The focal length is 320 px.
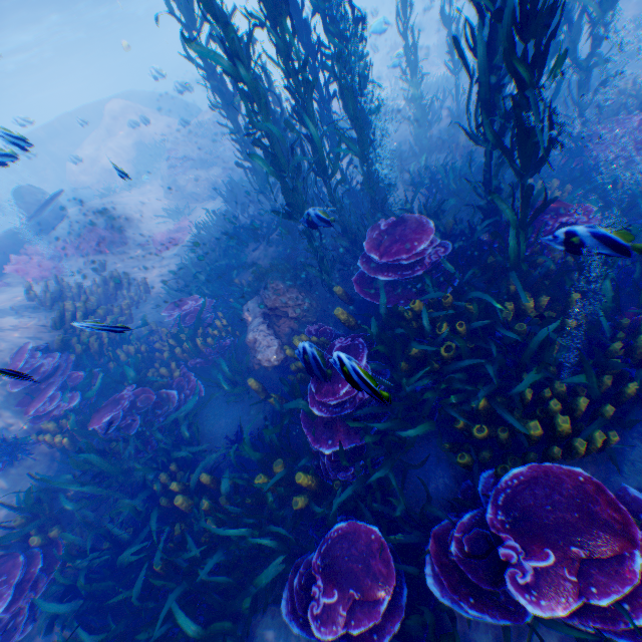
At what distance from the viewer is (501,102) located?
17.4ft

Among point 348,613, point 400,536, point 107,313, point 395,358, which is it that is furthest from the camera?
point 107,313

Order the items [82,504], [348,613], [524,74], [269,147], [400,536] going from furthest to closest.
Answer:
[82,504] > [269,147] > [400,536] > [348,613] > [524,74]

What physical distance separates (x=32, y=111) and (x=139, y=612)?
98.9 m

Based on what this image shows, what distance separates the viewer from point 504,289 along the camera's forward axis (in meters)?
4.45

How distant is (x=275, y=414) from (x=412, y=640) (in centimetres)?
316

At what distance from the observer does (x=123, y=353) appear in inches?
293

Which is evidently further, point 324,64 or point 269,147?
point 324,64

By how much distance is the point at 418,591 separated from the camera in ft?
10.7

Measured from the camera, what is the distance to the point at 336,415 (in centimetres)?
471

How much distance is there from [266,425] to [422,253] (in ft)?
12.1

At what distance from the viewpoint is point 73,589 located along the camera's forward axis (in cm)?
441

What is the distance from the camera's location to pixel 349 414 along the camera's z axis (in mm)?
4496

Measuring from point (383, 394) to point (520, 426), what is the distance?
233cm

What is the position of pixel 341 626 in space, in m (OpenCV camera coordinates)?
(0.19, 2.88, 3.03)

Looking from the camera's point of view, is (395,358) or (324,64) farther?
(324,64)

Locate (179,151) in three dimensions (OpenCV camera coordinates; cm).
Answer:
(-754, -898, 1706)

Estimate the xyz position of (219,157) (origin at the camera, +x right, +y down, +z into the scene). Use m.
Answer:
(-6.03, -9.65, 19.00)

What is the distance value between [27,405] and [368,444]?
22.0ft

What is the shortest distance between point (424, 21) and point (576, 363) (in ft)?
137

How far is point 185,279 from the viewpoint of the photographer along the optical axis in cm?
1053

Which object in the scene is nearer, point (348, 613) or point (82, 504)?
point (348, 613)

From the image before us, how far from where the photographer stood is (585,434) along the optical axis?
3061mm
